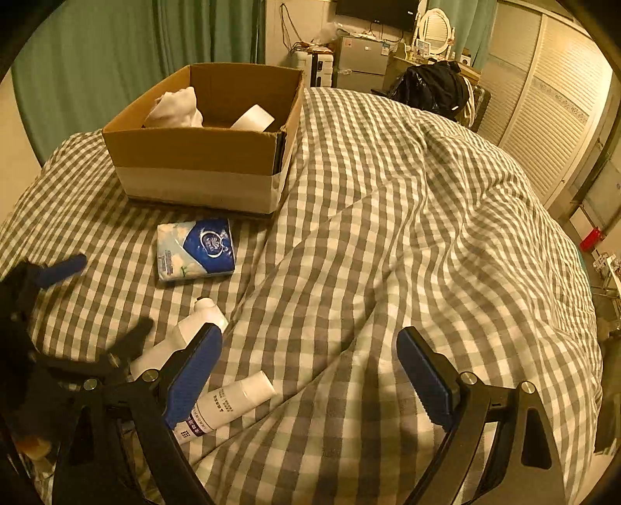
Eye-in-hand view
camera to point (308, 244) distance pls
(in metres) Tell me briefly.
Answer: Point (308, 244) lies at roughly 0.201 meters from the camera.
From where this photo was taken, how far away is point (238, 222) (metres)? Tell me briefly.
Answer: The depth at point (238, 222) is 0.239 meters.
What's the camera depth reading for point (143, 145) (metres)? Tell me briefly.
Answer: From the lens, point (143, 145) is about 0.155 meters away.
What's the depth of point (326, 249) in this frame (metres)? Tell me briefly.
Answer: Along the camera's viewing axis, point (326, 249) is 0.197 meters out.
Point (487, 367) and point (488, 233): which one is nearer to the camera? Use a full sentence.
Answer: Comparing point (487, 367) and point (488, 233), the smaller distance from the camera belongs to point (487, 367).
What's the camera depth reading for point (372, 423) (metres)? Tell me briefly.
Answer: The photo places point (372, 423) at a depth of 0.099 meters.
Distance from point (488, 233) to point (487, 367) (metres)? Use a full sentence.
Answer: A string stretched from point (487, 367) to point (488, 233) would measure 0.190 meters.
